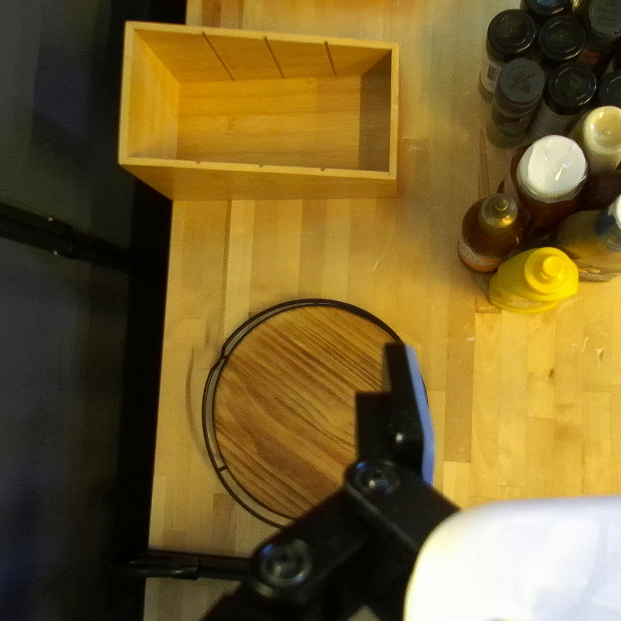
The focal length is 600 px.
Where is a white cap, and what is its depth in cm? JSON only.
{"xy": [550, 173], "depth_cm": 51.1}
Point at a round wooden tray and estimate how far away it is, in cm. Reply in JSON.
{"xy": [301, 359], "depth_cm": 65.4}
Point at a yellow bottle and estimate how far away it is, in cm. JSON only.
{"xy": [535, 279], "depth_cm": 51.7}
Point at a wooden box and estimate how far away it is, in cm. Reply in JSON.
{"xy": [259, 119], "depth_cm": 70.1}
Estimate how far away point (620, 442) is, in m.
0.62
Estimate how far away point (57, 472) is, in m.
0.76
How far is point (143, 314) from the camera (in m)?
0.95
